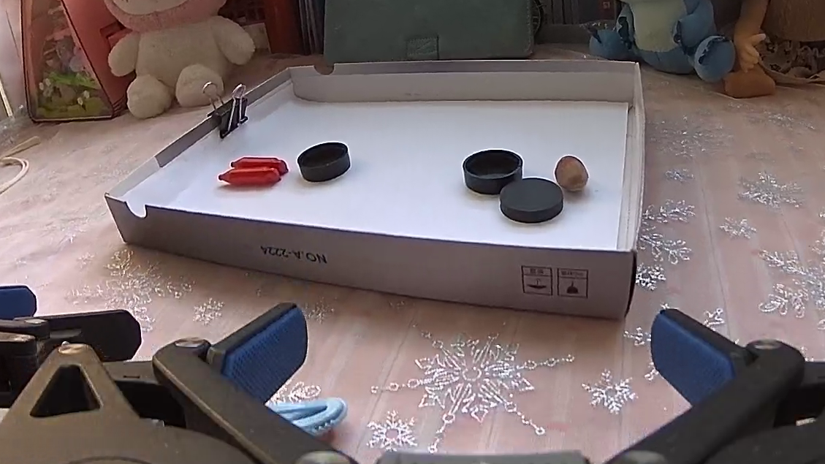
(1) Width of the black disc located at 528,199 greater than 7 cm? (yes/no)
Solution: no
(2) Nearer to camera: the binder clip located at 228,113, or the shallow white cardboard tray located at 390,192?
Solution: the shallow white cardboard tray
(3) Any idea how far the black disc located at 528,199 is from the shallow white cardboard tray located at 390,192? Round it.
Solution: 9 cm
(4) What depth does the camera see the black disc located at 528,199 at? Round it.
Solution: 29 cm
